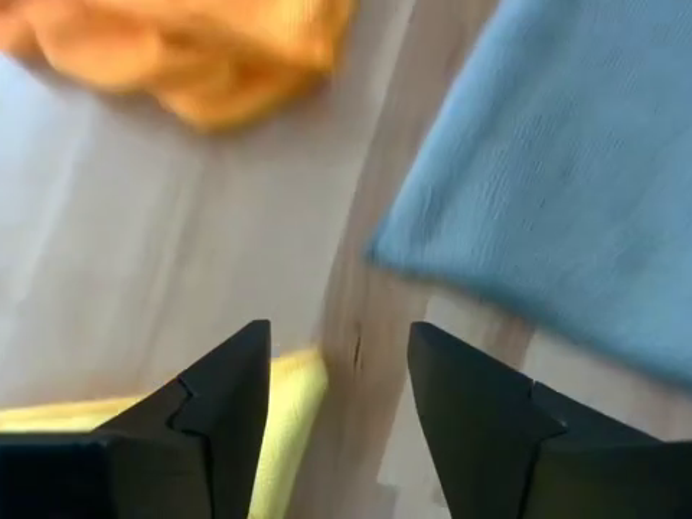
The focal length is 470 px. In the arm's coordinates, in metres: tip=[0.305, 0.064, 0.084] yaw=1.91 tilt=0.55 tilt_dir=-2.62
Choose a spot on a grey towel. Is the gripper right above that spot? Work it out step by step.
Grey towel: pixel (591, 188)
Spot straight below the gripper: (353, 348)
Offset right in the picture ≈ 0.105 m
Offset up in the picture ≈ 0.069 m
Picture right, in the arm's axes = (cos(yaw), sin(yaw)) = (cos(1.91), sin(1.91)) = (-0.333, 0.943)
Picture up, in the arm's axes = (-sin(yaw), cos(yaw)) = (-0.943, -0.333)
Move = offset right · picture right + offset up · picture up = 0.105 · (-0.333, 0.943) + 0.069 · (-0.943, -0.333) = (-0.100, 0.076) m
New position = tip + move = (0.305, 0.064) + (-0.100, 0.076) = (0.205, 0.140) m
Distance to move = √((-0.100)² + 0.076²) = 0.126 m
Lined up (within 0.02 m)? 0.126 ≥ 0.02, so no
